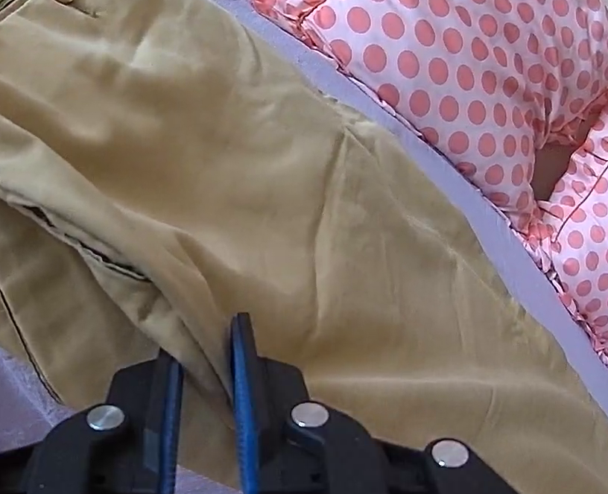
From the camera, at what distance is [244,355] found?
9.8 cm

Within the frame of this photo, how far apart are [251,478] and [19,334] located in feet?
0.242

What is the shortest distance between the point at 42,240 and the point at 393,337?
0.498ft

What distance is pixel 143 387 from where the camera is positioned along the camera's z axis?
0.087 m

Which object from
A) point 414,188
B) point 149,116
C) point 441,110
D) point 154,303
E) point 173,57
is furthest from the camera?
point 441,110

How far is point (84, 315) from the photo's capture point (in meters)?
0.109

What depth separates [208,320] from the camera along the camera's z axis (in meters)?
0.113

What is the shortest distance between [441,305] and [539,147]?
19.78 inches

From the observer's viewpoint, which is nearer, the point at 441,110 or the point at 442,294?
the point at 442,294

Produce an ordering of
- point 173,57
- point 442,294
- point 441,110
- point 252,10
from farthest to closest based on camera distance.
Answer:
point 441,110 → point 252,10 → point 442,294 → point 173,57

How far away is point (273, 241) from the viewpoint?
0.170 meters

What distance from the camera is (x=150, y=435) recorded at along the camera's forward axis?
2.90 inches

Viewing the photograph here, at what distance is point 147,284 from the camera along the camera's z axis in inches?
4.19

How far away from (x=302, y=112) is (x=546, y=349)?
0.301 meters

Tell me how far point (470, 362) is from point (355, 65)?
0.334 metres

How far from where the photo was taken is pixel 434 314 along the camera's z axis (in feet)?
0.812

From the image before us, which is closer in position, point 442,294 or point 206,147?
point 206,147

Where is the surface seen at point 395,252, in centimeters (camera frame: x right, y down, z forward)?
(4.9, 0.3, 24.2)

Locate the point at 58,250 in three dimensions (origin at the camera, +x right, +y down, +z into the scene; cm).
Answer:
(-6.4, 0.2, 10.7)

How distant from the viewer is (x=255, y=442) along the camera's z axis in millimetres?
75

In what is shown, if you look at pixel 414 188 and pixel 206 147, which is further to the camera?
pixel 414 188

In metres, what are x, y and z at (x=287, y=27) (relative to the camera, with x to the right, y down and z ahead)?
(-0.009, -0.220, 0.423)

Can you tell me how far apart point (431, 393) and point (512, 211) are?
460mm
